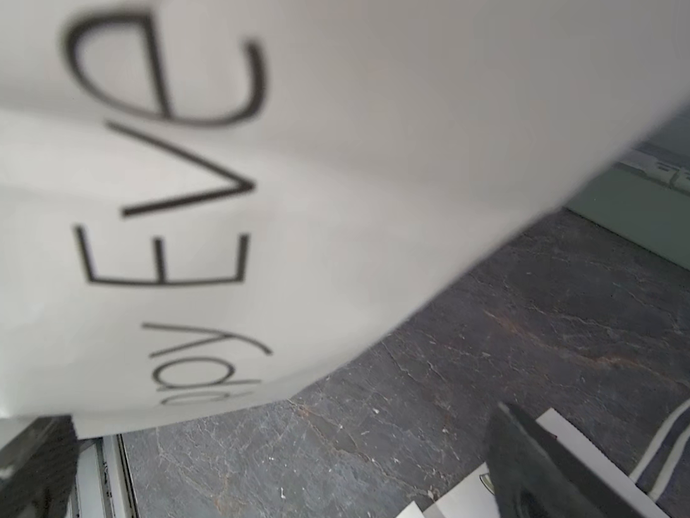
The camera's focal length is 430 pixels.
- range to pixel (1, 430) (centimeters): 9
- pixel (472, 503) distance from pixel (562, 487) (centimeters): 31
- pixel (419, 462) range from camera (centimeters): 38
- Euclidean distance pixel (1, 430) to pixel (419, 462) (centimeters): 34
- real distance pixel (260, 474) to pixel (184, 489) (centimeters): 7
